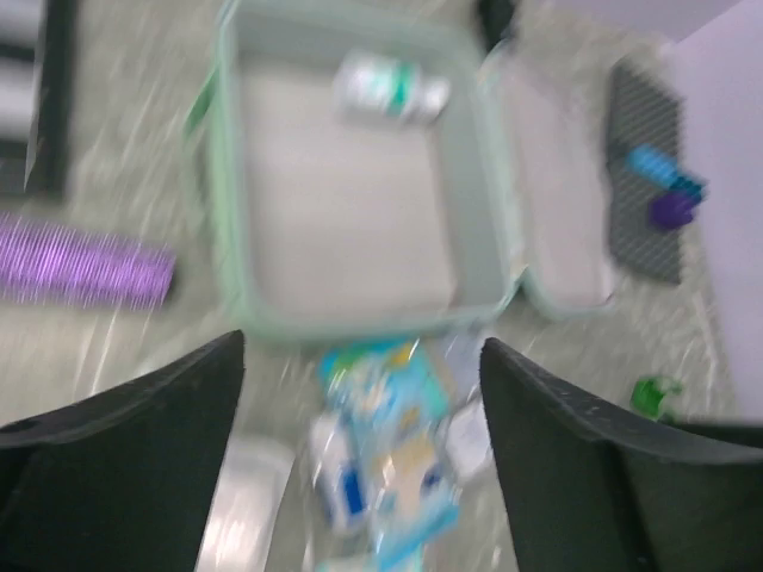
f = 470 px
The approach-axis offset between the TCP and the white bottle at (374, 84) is 31 centimeters.
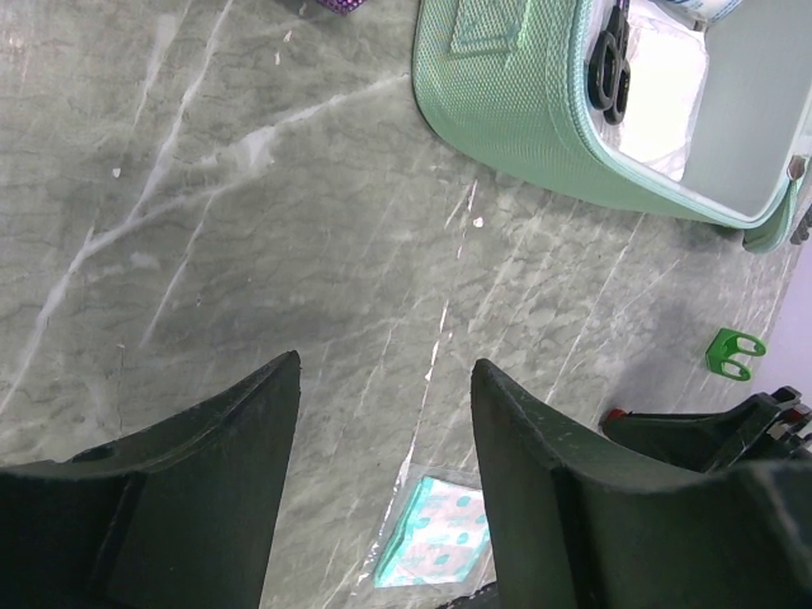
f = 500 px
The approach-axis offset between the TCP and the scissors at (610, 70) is 16 centimeters.
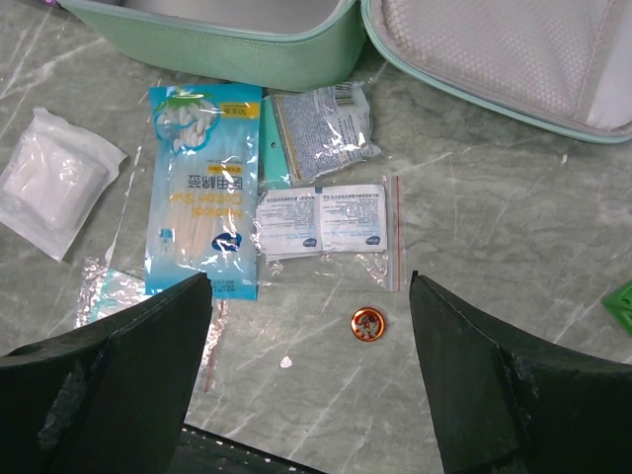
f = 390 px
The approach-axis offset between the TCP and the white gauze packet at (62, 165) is 17 centimeters.
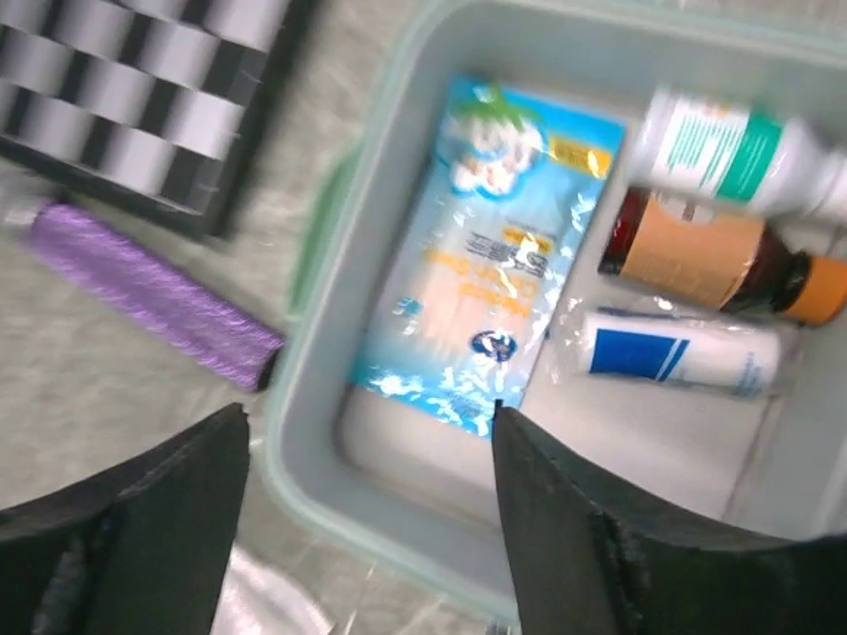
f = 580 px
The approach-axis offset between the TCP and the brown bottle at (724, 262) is 11 centimeters.
